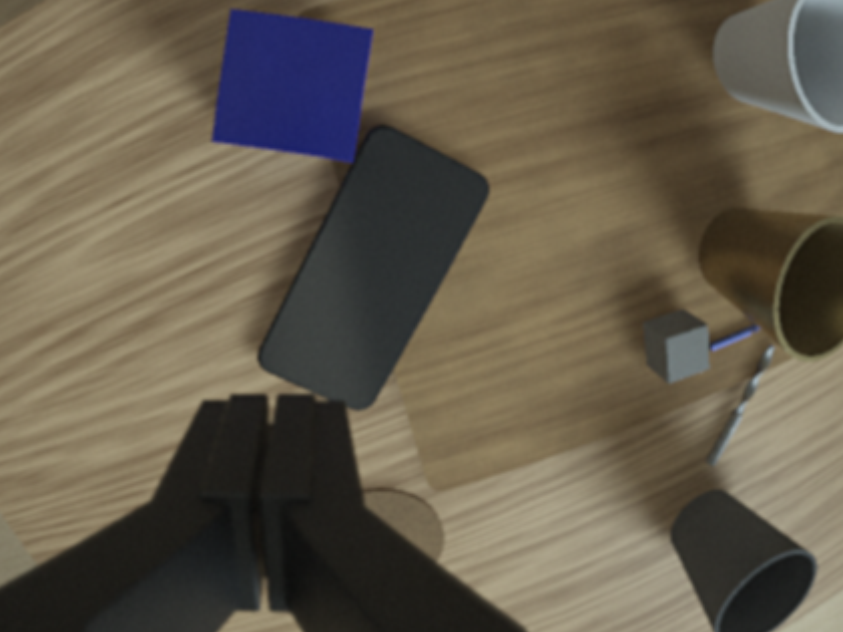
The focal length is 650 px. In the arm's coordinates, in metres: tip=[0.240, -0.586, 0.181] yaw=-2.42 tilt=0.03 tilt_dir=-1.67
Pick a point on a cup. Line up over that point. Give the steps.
Cup: pixel (811, 279)
Spot straight below the gripper: (300, 212)
Error right in the image ≈ 0.305 m
Error up in the image ≈ -0.027 m
Image right, in the arm's axes = (cos(yaw), sin(yaw)) = (cos(-2.42), sin(-2.42)) = (-0.751, -0.661)
Image up, in the arm's axes = (-sin(yaw), cos(yaw)) = (0.661, -0.751)
Move = error right · image right + error up · image up = 0.305 · (-0.751, -0.661) + (-0.027) · (0.661, -0.751) = (-0.247, -0.181) m
New position = tip + move = (0.240, -0.586) + (-0.247, -0.181) = (-0.007, -0.767) m
Distance to move = √((-0.247)² + (-0.181)²) = 0.306 m
Lined up before the move (within 0.02 m)? 0.306 ≥ 0.02, so no
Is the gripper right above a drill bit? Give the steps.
Drill bit: pixel (733, 338)
Spot straight below the gripper: (300, 212)
Error right in the image ≈ 0.284 m
Error up in the image ≈ -0.080 m
Image right, in the arm's axes = (cos(yaw), sin(yaw)) = (cos(-2.42), sin(-2.42)) = (-0.751, -0.661)
Image up, in the arm's axes = (-sin(yaw), cos(yaw)) = (0.661, -0.751)
Move = error right · image right + error up · image up = 0.284 · (-0.751, -0.661) + (-0.080) · (0.661, -0.751) = (-0.266, -0.128) m
New position = tip + move = (0.240, -0.586) + (-0.266, -0.128) = (-0.026, -0.714) m
Distance to move = √((-0.266)² + (-0.128)²) = 0.295 m
Lined up (within 0.02 m)? 0.295 ≥ 0.02, so no
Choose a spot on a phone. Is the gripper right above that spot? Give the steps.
Phone: pixel (372, 267)
Spot straight below the gripper: (300, 212)
Error right in the image ≈ 0.039 m
Error up in the image ≈ -0.029 m
Image right, in the arm's axes = (cos(yaw), sin(yaw)) = (cos(-2.42), sin(-2.42)) = (-0.751, -0.661)
Image up, in the arm's axes = (-sin(yaw), cos(yaw)) = (0.661, -0.751)
Move = error right · image right + error up · image up = 0.039 · (-0.751, -0.661) + (-0.029) · (0.661, -0.751) = (-0.048, -0.004) m
New position = tip + move = (0.240, -0.586) + (-0.048, -0.004) = (0.192, -0.590) m
Distance to move = √((-0.048)² + (-0.004)²) = 0.048 m
Lined up (within 0.02 m)? 0.048 ≥ 0.02, so no
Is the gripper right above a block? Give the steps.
Block: pixel (292, 85)
Spot straight below the gripper: (300, 212)
Error right in the image ≈ -0.001 m
Error up in the image ≈ 0.067 m
Image right, in the arm's axes = (cos(yaw), sin(yaw)) = (cos(-2.42), sin(-2.42)) = (-0.751, -0.661)
Image up, in the arm's axes = (-sin(yaw), cos(yaw)) = (0.661, -0.751)
Move = error right · image right + error up · image up = -0.001 · (-0.751, -0.661) + 0.067 · (0.661, -0.751) = (0.045, -0.050) m
New position = tip + move = (0.240, -0.586) + (0.045, -0.050) = (0.285, -0.636) m
Distance to move = √(0.045² + (-0.050)²) = 0.067 m
Lined up (within 0.02 m)? 0.067 ≥ 0.02, so no
